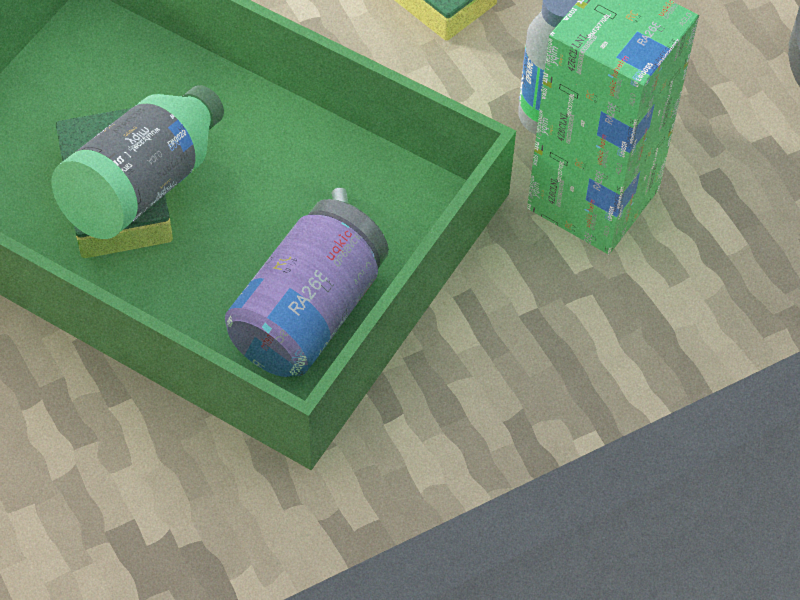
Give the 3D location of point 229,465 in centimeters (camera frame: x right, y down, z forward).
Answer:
(-11.1, 10.8, 123.2)

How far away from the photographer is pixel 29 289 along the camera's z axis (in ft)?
4.14

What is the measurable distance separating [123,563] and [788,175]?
549 millimetres

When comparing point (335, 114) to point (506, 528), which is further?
point (335, 114)

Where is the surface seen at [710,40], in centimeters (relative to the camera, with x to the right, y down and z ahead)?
(23.5, -19.6, 142.9)

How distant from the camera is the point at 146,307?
129.2 cm

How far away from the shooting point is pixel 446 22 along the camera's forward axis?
4.609 feet

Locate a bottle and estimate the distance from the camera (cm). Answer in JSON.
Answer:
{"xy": [135, 161], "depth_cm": 123.4}

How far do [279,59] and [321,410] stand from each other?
30.6cm

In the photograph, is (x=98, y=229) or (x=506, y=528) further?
(x=98, y=229)

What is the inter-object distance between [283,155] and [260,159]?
0.66 inches

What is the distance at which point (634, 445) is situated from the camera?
59.6 cm

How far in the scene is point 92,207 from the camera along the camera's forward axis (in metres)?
1.24

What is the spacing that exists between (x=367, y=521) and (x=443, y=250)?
0.19 m

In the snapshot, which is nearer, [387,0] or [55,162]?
[55,162]

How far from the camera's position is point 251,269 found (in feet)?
4.30

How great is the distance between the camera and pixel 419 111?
132.0cm

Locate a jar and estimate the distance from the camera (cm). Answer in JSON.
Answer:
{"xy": [307, 288], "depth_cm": 122.7}

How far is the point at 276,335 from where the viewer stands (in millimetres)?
1214
